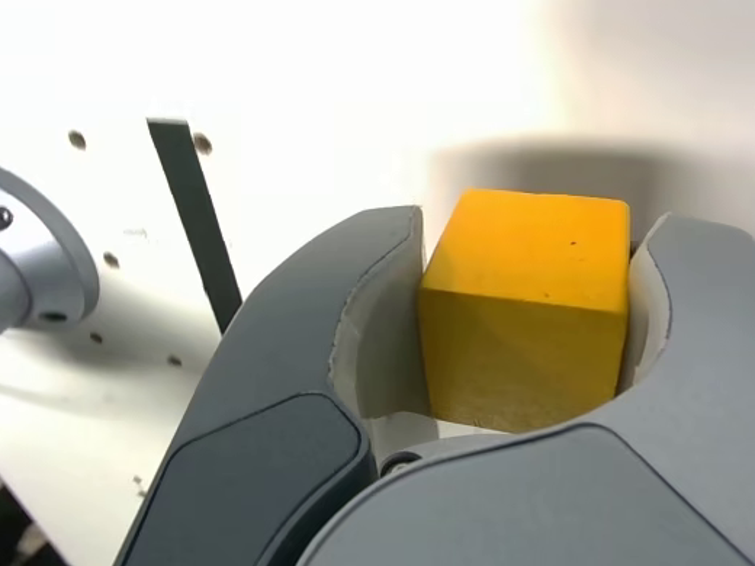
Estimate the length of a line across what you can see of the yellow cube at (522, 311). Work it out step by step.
Physical size ≈ 3.7 cm
Edge pixels: (419, 305), (626, 318)
Size in the image = √((626 − 419)² + (318 − 305)²) = 207 px
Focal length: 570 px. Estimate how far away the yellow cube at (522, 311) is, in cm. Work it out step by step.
Distance = focal length × physical size / size in the image = 570 × 3.7 / 207 = 10.2 cm
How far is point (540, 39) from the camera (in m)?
0.18
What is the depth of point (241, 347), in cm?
8.5
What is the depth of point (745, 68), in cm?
16.8
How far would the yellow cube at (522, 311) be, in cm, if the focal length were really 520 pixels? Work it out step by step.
Distance = focal length × physical size / size in the image = 520 × 3.7 / 207 = 9.3 cm
